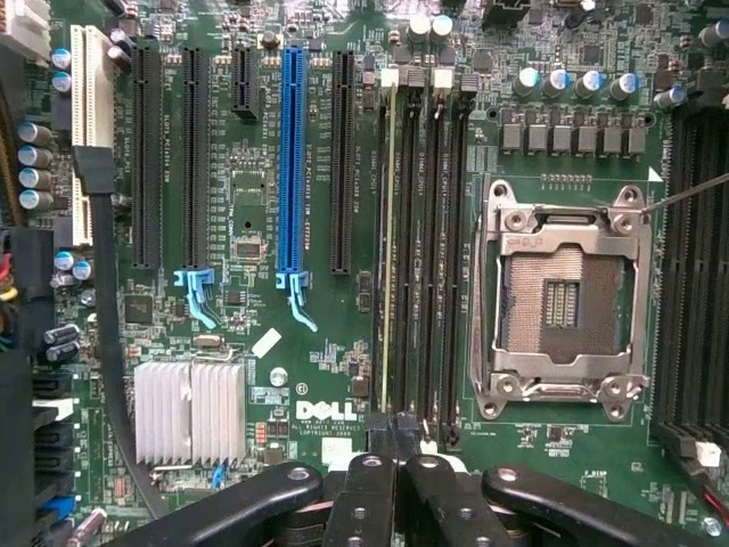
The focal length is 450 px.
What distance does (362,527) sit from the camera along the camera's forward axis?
0.258 feet

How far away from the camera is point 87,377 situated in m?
0.196

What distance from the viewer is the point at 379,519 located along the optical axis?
0.268ft

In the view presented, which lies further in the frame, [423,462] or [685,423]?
[685,423]

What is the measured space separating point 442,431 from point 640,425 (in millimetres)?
90

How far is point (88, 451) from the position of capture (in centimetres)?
19.9

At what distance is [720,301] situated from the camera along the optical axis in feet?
0.630

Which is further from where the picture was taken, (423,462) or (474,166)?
(474,166)

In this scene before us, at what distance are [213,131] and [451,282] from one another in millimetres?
119

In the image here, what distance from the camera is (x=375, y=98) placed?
0.189 metres

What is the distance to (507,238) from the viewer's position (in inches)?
7.32

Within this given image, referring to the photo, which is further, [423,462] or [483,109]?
[483,109]

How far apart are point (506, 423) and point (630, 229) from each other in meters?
0.098

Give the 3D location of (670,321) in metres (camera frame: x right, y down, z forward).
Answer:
(0.133, 0.018, 0.192)

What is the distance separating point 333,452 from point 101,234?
0.434ft

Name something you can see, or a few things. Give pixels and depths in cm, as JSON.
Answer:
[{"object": "ram stick", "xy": [386, 252], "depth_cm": 19.0}, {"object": "finned silver heatsink", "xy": [188, 413], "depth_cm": 19.0}, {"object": "socket", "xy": [564, 301], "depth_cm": 19.2}]

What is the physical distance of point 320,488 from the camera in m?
0.097

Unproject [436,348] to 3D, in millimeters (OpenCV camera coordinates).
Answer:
(31, 30, 192)
